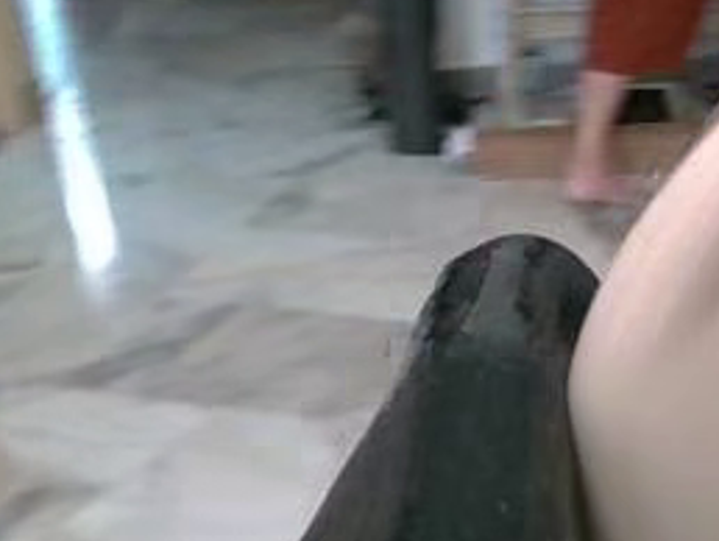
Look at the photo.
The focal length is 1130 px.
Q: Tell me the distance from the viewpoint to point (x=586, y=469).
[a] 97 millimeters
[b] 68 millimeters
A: b
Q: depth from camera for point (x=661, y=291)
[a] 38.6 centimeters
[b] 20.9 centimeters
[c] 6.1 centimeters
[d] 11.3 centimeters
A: c
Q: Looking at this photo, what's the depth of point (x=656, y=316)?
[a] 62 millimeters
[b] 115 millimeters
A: a
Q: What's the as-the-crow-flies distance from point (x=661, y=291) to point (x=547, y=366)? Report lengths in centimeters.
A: 1.1 centimeters
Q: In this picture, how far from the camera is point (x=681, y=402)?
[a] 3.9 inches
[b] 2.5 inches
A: b
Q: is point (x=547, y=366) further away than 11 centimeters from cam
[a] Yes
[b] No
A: b
